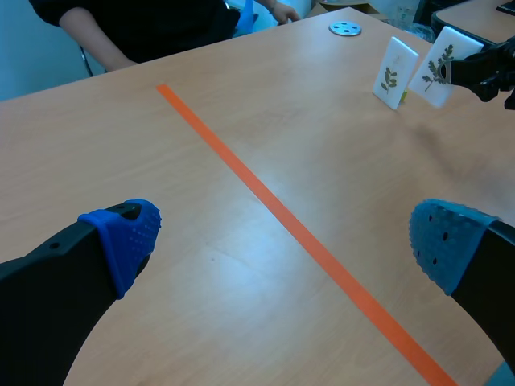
Q1. Length of the card at column 399, row 60 (longest side)?
A1. Along its longest axis, the card at column 399, row 60 measures 9.2cm.

